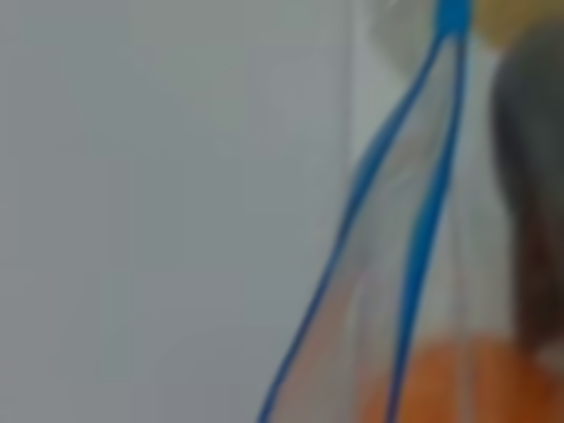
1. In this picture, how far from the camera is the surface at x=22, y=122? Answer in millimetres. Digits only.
462
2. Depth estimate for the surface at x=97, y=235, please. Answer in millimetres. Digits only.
464
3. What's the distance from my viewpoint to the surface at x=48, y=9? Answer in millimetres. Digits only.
459
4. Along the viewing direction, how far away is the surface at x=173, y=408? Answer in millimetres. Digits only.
468
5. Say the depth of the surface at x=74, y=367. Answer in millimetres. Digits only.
468
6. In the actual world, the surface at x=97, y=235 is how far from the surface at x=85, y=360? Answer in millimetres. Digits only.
53
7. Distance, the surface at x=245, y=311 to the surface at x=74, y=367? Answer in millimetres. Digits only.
76
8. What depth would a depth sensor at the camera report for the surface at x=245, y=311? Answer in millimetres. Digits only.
461
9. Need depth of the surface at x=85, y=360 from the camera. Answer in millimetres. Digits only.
468
